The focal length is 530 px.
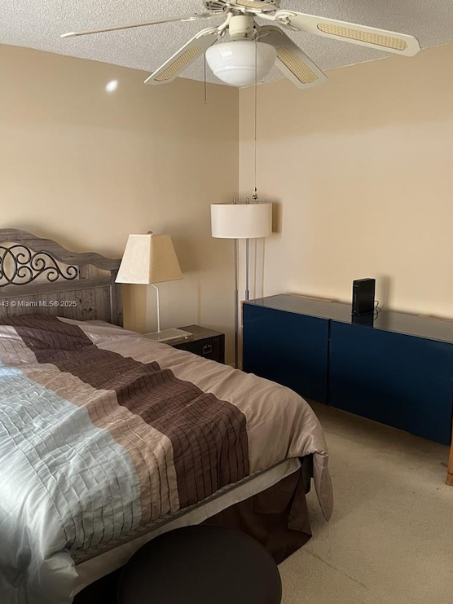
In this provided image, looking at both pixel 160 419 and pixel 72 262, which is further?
pixel 72 262

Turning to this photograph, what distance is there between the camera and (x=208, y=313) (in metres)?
4.40

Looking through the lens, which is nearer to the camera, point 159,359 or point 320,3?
point 320,3

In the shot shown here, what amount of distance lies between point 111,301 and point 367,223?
1.82 meters

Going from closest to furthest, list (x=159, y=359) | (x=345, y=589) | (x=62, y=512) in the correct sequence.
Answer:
(x=62, y=512), (x=345, y=589), (x=159, y=359)

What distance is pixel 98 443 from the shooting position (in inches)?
74.7

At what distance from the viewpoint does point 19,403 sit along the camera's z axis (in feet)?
7.36

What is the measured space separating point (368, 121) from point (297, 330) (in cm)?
146

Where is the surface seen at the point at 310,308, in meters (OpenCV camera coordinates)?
(0.57, 0.04, 3.60)

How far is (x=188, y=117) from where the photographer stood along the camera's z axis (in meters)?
4.03

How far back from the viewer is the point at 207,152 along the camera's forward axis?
165 inches

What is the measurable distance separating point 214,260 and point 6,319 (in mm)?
1784

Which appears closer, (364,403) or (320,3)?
(320,3)

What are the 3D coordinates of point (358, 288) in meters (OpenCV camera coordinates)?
(0.82, -0.08, 3.29)

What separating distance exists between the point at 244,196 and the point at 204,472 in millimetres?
2901

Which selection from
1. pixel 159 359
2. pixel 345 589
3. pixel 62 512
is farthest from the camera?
pixel 159 359

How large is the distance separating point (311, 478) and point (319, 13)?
7.29 feet

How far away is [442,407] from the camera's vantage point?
2790 mm

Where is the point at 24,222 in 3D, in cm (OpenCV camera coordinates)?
(-126, -49, 332)

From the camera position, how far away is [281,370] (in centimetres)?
365

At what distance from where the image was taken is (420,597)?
2.04 m

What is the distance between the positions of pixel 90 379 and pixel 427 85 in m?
2.57

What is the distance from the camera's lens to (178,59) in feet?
6.63
